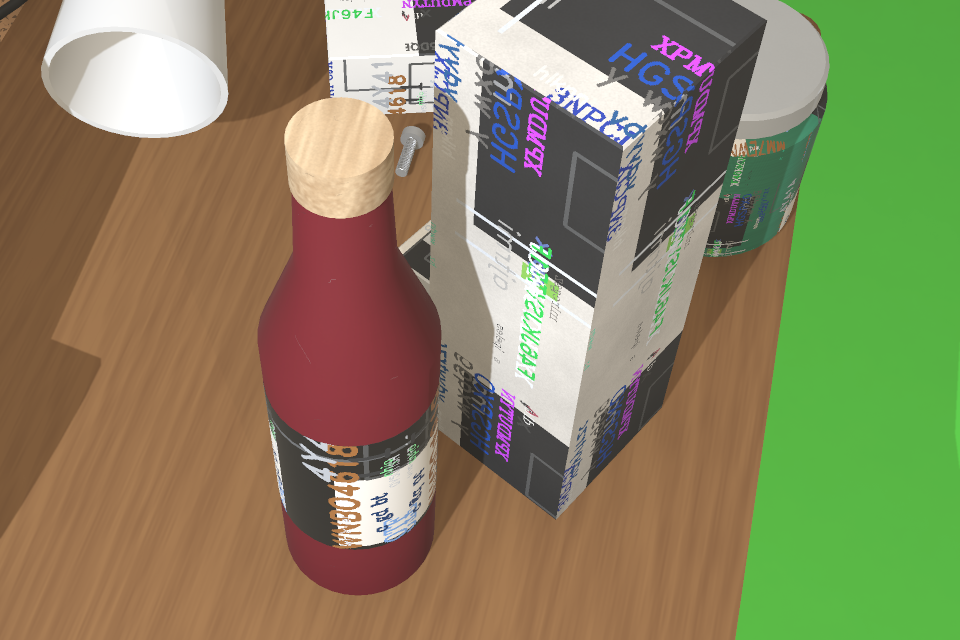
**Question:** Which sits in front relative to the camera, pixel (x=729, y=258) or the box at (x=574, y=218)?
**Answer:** box at (x=574, y=218)

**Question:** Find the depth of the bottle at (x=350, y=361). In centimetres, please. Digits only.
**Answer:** 44.3

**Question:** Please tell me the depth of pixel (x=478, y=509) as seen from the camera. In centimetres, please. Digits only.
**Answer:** 59.0

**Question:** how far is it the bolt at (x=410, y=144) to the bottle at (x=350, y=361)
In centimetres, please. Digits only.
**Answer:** 26.9

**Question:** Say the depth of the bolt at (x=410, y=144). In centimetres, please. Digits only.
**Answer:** 69.4

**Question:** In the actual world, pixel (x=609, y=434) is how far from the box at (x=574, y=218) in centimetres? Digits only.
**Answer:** 15.6

